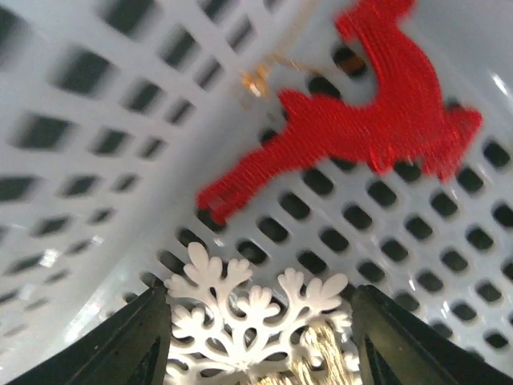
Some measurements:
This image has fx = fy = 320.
Input: Counting pixel columns from the left edge, does the white snowflake near [252, 324] sit in a higher-numbered column than the red reindeer near [377, 129]?
Output: No
Input: Moving your eyes downward from the top of the picture, which do you hit first: the red reindeer near [377, 129] or the white snowflake near [252, 324]?
Output: The red reindeer
Input: Sweeping the white snowflake near [252, 324] away from the red reindeer near [377, 129] means moving it which way in the image, right or left?
Output: Left
